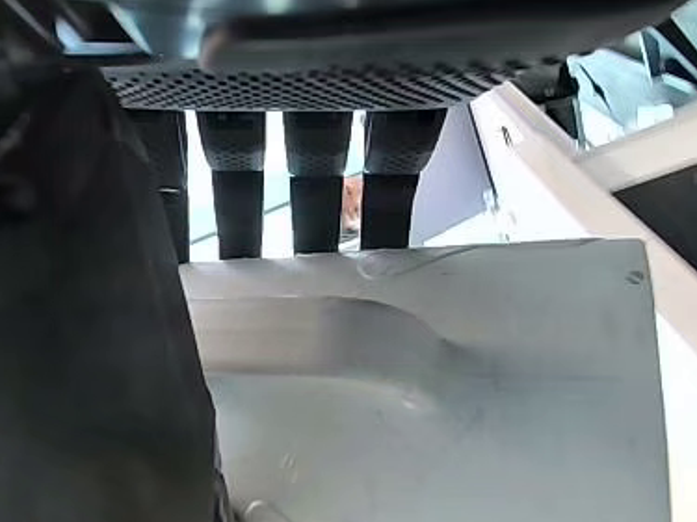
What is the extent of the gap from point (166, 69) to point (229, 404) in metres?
0.06

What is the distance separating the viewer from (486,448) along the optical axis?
3.63 inches

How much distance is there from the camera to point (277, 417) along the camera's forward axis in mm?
95

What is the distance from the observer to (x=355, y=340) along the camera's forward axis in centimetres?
9.8

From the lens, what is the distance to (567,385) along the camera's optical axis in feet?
0.31

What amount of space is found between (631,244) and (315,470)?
7.0cm

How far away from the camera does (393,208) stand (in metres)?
0.14

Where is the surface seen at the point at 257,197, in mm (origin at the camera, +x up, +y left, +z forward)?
(15, 22, 133)

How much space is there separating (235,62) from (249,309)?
5.5cm

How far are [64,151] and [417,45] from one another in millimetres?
35

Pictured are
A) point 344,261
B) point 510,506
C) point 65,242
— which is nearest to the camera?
point 65,242

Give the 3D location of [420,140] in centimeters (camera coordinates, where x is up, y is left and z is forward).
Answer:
(2.7, -1.5, 12.8)

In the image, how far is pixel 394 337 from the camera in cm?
9.9

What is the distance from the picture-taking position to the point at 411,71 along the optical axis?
72mm

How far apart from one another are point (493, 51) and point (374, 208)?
0.261 ft

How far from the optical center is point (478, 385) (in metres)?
0.10

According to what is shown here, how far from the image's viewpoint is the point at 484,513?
0.09 meters

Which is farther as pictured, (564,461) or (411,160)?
(411,160)

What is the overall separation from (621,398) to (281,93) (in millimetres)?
70

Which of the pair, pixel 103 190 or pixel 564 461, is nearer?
pixel 103 190

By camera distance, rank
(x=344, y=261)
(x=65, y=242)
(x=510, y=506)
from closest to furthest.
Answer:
(x=65, y=242)
(x=510, y=506)
(x=344, y=261)

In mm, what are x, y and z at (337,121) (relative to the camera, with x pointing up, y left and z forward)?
(28, 3, 115)

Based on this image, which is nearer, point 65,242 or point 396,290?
point 65,242
